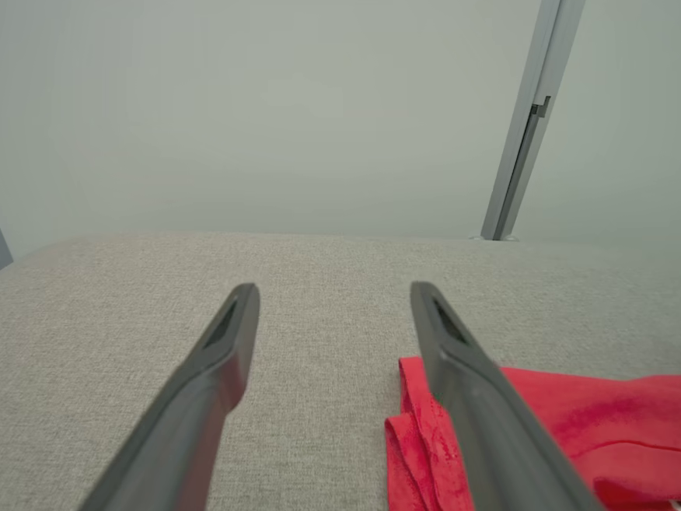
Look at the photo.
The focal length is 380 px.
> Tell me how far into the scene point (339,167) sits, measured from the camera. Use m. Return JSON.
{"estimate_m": 0.689}
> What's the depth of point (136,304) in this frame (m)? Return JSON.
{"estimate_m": 0.301}
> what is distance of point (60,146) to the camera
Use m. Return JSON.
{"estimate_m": 0.656}
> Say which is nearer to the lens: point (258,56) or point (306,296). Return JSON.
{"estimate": "point (306,296)"}
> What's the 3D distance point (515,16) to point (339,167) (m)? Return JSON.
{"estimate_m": 0.362}
